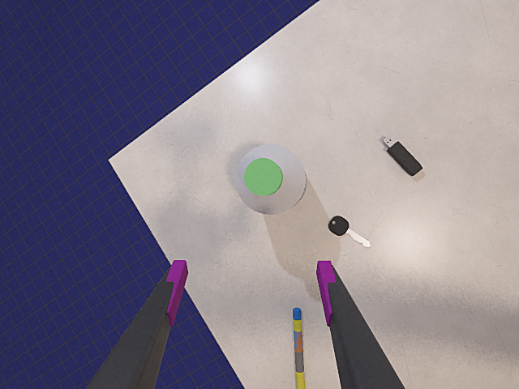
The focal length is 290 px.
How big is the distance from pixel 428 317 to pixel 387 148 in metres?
0.20

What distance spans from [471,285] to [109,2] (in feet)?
4.87

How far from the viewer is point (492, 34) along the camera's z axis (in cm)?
32.5

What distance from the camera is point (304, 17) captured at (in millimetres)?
360

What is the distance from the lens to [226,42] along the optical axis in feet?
3.61

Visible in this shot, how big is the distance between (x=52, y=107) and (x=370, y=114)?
1361 millimetres

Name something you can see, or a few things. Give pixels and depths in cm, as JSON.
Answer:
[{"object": "pen", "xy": [298, 349], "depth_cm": 35.2}, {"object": "key", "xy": [344, 228], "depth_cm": 34.9}, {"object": "bottle", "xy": [271, 179], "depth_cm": 23.2}, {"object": "plug", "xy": [402, 156], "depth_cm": 33.0}]

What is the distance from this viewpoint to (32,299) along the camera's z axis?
1250 millimetres

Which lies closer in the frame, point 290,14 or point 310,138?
point 310,138

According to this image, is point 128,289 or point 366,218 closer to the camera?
point 366,218

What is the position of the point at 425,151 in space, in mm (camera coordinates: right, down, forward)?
(190, -49, 337)

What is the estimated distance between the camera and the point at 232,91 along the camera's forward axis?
0.38 meters

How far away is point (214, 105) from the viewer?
0.38m

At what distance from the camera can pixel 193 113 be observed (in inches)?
15.17

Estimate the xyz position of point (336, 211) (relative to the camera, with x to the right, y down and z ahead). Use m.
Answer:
(0.092, 0.021, 0.354)

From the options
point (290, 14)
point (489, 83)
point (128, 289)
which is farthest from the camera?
point (128, 289)

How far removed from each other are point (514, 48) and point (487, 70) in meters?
0.04

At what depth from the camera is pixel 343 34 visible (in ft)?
1.16
